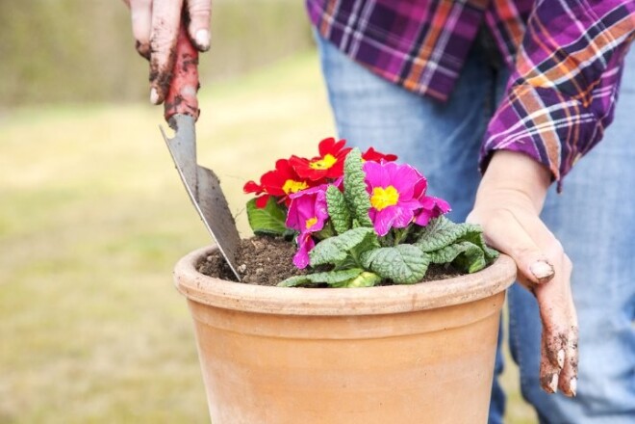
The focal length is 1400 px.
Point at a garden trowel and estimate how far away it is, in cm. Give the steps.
Position in the image: (188, 151)
Edges: (182, 24), (238, 278)
Apparent size = √((238 − 182)² + (278 − 24)²) = 260 px
Actual size ≈ 24.4 cm
Depth = focal length × actual size ÷ apparent size = 1400 × 24.4 ÷ 260 = 131.4 cm
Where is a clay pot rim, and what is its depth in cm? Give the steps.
Position in the image: (339, 295)
Edges: (177, 289), (515, 278)
Apparent size = √((515 − 177)² + (289 − 278)²) = 338 px
Actual size ≈ 27.7 cm
Depth = focal length × actual size ÷ apparent size = 1400 × 27.7 ÷ 338 = 114.7 cm
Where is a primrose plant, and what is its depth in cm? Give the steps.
Position in the image: (360, 219)
Edges: (244, 190), (496, 255)
Apparent size = √((496 − 244)² + (255 − 190)²) = 260 px
Actual size ≈ 23.0 cm
Depth = focal length × actual size ÷ apparent size = 1400 × 23.0 ÷ 260 = 123.8 cm
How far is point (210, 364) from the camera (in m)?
1.24
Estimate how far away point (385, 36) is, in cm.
162.9
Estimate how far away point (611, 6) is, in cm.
130.7
